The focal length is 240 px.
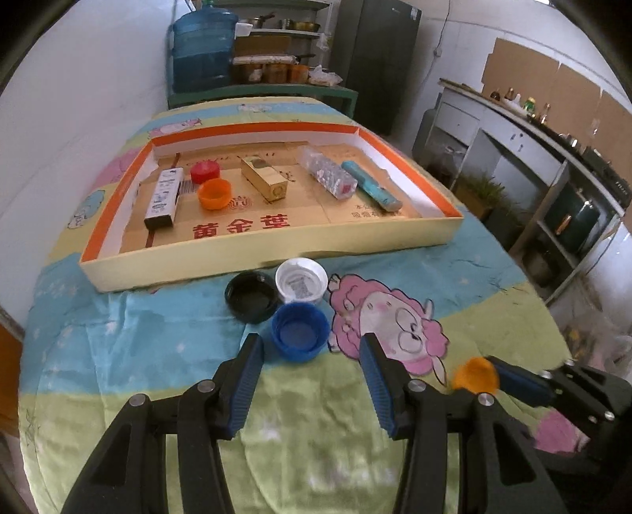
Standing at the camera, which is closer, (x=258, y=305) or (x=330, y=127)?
(x=258, y=305)

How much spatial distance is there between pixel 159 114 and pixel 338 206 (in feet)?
2.19

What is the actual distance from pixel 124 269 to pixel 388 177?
11.11 inches

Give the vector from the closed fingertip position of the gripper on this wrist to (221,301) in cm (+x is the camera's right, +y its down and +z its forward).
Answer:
(-5.4, -1.9, 0.7)

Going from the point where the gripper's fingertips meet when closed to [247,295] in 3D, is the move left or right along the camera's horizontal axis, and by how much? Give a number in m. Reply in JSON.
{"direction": "left", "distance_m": 0.037}

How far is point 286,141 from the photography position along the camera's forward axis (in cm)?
29.9

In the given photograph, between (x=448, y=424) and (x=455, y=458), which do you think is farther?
(x=455, y=458)

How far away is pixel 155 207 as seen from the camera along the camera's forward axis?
0.539 ft

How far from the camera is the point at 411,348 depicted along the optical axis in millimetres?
134

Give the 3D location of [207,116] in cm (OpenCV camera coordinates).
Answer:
(-22.6, -34.0, 40.0)

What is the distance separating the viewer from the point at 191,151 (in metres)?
0.26

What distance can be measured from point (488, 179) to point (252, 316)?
62.36 inches

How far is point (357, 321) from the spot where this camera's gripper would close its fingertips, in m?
0.03

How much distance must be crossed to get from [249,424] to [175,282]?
0.10m

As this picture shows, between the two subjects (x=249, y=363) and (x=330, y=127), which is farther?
(x=330, y=127)

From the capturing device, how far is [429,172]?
1365mm

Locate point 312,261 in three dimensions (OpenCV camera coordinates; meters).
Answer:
(0.000, -0.009, 0.149)

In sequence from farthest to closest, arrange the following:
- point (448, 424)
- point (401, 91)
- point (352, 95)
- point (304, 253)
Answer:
point (401, 91) → point (352, 95) → point (304, 253) → point (448, 424)

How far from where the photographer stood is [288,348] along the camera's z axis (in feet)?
0.38

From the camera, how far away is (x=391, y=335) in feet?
0.45

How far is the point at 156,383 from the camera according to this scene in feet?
0.33

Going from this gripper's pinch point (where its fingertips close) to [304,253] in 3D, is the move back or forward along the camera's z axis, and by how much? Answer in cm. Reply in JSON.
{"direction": "forward", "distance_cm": 2.7}

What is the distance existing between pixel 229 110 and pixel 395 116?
2056 millimetres

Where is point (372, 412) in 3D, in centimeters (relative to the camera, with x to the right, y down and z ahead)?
(3.1, 7.0, 10.8)

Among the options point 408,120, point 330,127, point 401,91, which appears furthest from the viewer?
point 408,120

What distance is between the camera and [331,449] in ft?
0.31

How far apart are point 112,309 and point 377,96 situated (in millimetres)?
2318
